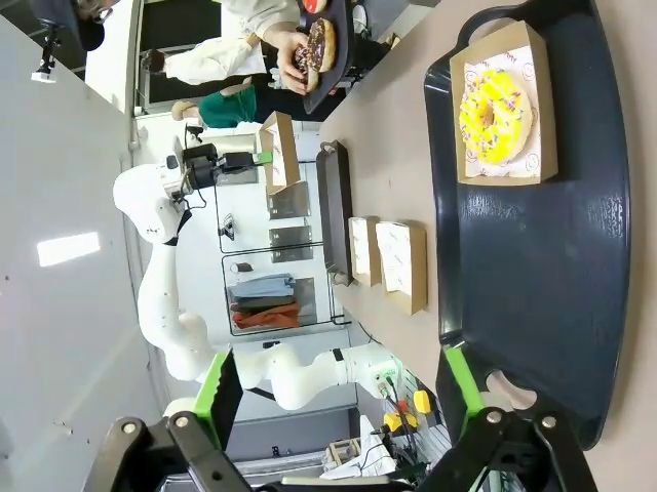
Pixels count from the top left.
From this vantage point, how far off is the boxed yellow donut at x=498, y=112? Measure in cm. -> 29.5 centimetres
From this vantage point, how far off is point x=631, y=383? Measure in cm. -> 21.2 centimetres
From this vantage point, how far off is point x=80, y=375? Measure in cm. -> 229.0 centimetres
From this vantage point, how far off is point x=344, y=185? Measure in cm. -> 93.3 centimetres
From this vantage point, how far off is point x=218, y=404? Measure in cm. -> 10.7 centimetres
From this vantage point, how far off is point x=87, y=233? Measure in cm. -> 279.7 centimetres
